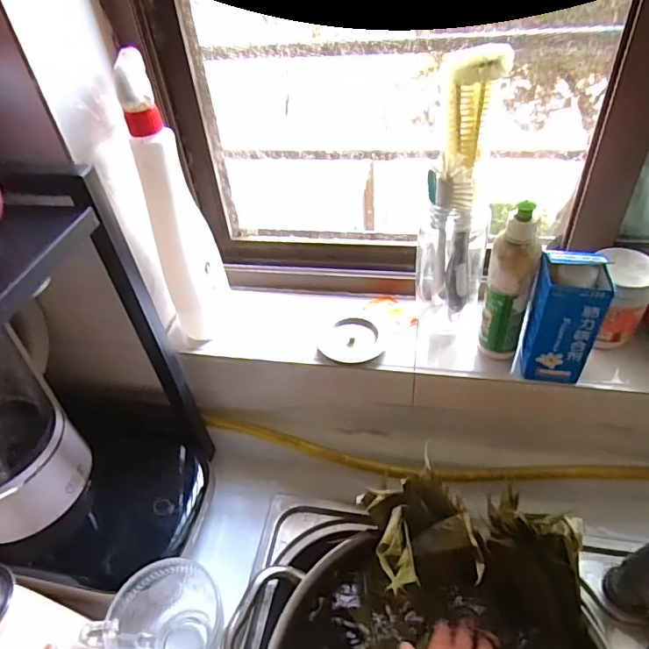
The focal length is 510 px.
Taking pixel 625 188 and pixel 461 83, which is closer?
pixel 461 83

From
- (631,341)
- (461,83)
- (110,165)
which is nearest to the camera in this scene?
(461,83)

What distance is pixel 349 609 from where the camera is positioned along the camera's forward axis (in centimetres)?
52.4

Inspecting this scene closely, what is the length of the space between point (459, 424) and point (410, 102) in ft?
1.232

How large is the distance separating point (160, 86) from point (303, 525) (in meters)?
0.533

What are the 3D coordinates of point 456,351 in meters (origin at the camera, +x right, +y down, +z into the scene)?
(0.151, 0.031, 0.577)

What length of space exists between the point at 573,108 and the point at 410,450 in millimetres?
422

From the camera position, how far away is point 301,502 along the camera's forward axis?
63.8 centimetres

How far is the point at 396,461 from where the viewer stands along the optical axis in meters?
0.628

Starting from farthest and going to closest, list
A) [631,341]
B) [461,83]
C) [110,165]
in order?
[631,341], [110,165], [461,83]

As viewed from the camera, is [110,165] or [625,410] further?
[625,410]

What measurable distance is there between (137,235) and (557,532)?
51.0 cm

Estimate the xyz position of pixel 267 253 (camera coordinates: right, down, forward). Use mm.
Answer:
(-83, -102, 728)

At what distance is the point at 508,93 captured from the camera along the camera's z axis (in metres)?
0.525

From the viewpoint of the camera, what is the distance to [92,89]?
457 mm

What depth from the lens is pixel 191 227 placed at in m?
0.534

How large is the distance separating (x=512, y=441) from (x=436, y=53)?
17.47 inches

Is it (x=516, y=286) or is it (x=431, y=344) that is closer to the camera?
(x=516, y=286)

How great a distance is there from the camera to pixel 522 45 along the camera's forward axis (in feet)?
1.600

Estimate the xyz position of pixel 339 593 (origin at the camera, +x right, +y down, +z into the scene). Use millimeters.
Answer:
(16, 284, 533)

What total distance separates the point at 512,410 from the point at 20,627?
0.545m

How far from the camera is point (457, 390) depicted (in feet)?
1.928

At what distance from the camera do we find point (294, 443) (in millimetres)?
626
